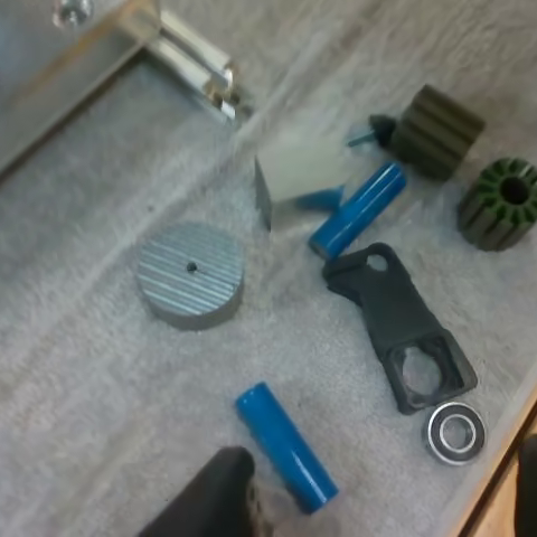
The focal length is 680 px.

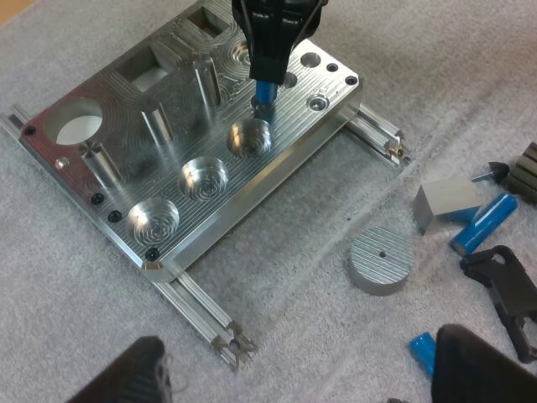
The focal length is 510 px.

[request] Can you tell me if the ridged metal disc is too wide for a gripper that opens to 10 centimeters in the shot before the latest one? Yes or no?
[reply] no
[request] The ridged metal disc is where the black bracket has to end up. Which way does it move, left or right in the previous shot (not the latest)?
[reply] left
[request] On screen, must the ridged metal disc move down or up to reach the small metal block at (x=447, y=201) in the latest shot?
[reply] up
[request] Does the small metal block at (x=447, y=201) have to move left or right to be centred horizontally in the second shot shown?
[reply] left
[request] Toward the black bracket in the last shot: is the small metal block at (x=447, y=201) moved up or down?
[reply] down
